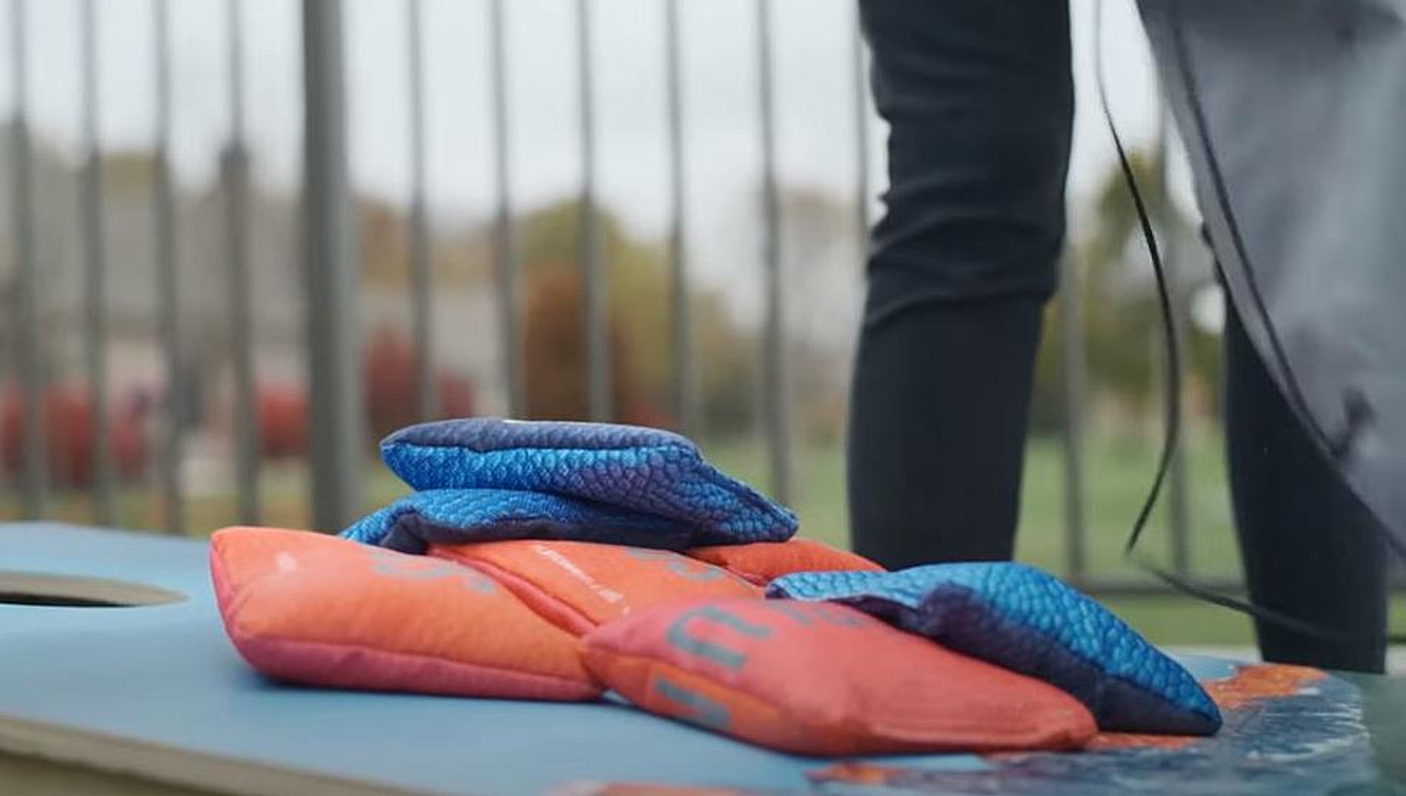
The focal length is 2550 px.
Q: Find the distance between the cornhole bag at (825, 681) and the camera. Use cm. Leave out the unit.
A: 76.1
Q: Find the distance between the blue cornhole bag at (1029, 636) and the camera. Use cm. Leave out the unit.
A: 81.0
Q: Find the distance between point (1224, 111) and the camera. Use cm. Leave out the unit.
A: 83.2
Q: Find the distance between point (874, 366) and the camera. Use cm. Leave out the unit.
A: 105.6
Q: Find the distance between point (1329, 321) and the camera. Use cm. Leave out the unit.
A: 79.2
